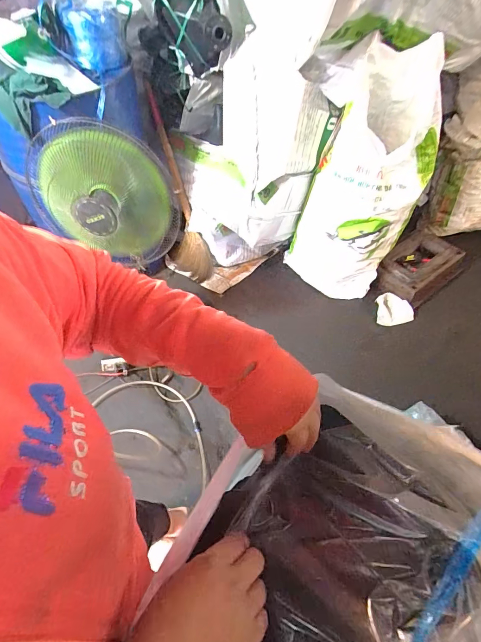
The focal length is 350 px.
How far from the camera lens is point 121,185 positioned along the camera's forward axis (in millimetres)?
979

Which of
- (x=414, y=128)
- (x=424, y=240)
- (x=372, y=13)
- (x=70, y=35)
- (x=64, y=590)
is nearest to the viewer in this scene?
(x=64, y=590)

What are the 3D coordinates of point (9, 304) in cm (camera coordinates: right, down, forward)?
(-14.1, -1.0, 21.1)

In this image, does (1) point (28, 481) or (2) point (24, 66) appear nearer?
(1) point (28, 481)

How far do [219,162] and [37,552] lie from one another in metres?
1.632

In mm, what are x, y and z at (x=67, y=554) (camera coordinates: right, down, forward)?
(-93, 125, 186)

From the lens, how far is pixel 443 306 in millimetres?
1594

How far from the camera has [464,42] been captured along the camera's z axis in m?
1.324

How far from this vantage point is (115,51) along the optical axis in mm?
1235

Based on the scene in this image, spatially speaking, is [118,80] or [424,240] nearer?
[118,80]

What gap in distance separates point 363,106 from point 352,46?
230mm

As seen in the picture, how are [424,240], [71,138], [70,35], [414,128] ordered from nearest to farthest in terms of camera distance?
[71,138] → [70,35] → [414,128] → [424,240]

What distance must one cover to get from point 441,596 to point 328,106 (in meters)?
1.469

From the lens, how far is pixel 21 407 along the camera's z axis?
19.3 centimetres

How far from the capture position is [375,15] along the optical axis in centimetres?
108.4

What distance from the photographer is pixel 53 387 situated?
0.223m

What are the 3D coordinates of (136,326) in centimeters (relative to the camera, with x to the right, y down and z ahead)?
(-9.7, 0.5, 32.4)

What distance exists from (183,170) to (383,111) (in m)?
0.915

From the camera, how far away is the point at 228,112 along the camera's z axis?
1.497 m

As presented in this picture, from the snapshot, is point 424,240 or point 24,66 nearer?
point 24,66

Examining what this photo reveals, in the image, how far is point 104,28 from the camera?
1181 millimetres

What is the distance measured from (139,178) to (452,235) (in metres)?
1.880

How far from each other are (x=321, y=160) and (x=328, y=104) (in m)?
0.214
